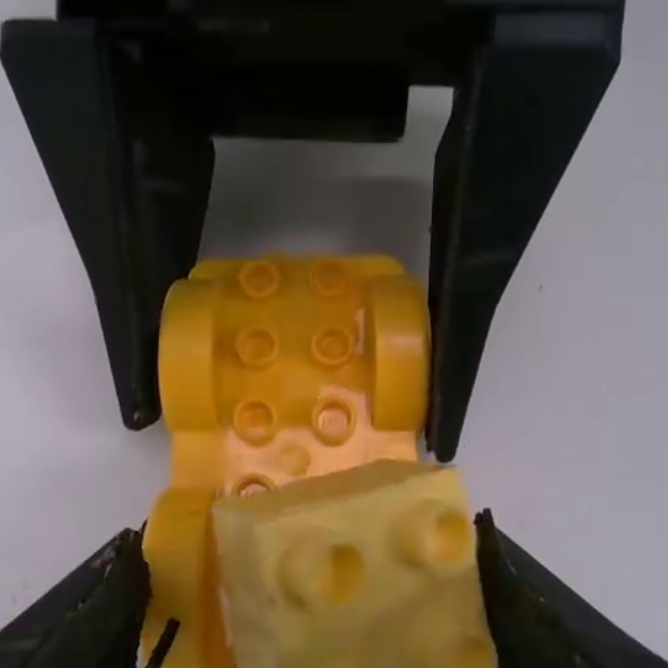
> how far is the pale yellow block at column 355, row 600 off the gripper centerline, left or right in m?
right: 0.008
